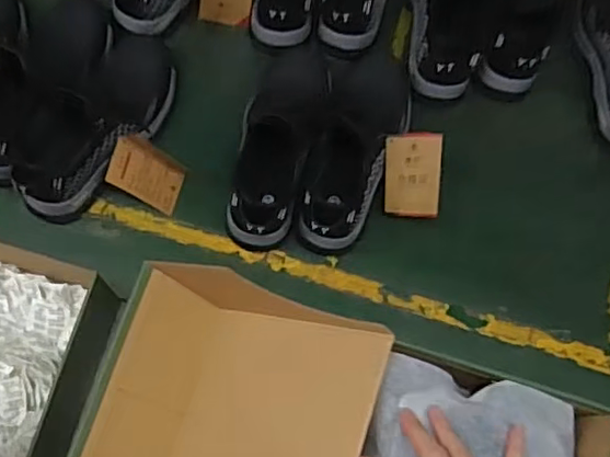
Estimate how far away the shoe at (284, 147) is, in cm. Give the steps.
Edges: (304, 47), (245, 249)
Real size parallel to the image plane: about 26.4 cm
Apparent size = sqrt((304 - 245)^2 + (249 - 47)^2) = 210 px
Focal length: about 650 px
Depth = focal length * real size / apparent size = 650 * 26.4 / 210 = 81.7 cm
